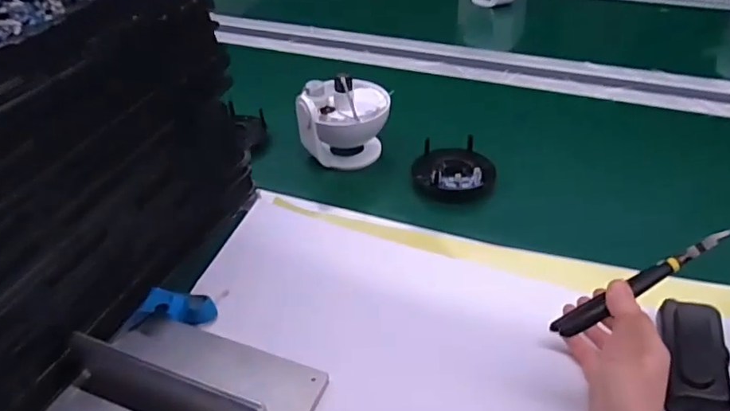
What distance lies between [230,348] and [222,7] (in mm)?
1249

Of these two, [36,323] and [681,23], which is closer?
[36,323]

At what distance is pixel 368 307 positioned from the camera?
52.6 cm

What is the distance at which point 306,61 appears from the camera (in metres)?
0.97

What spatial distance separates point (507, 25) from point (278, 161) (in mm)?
730

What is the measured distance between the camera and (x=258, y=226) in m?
0.59

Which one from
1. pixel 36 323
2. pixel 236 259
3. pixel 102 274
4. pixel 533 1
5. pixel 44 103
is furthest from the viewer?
pixel 533 1

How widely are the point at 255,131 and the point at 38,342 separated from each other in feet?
1.33

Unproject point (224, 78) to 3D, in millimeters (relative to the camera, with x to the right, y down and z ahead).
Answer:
(-146, -132, 562)

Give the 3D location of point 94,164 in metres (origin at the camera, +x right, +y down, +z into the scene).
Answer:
(-0.216, -0.032, 0.435)

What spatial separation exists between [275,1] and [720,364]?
142.6cm

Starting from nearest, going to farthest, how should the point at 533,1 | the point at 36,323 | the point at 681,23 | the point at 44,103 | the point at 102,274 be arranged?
the point at 44,103 → the point at 36,323 → the point at 102,274 → the point at 681,23 → the point at 533,1

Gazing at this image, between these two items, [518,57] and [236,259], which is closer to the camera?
[236,259]

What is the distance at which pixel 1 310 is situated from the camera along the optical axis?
400 mm

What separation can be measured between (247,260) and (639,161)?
2.147 feet

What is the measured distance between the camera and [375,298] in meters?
0.53

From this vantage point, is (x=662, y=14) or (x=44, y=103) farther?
(x=662, y=14)

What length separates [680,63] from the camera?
1208 millimetres

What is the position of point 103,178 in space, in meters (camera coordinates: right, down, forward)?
(-0.216, -0.022, 0.450)

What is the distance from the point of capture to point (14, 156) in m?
0.38

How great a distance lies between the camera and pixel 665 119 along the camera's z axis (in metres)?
0.80

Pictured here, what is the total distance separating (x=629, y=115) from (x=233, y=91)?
625 millimetres

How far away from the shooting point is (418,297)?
52.8 cm
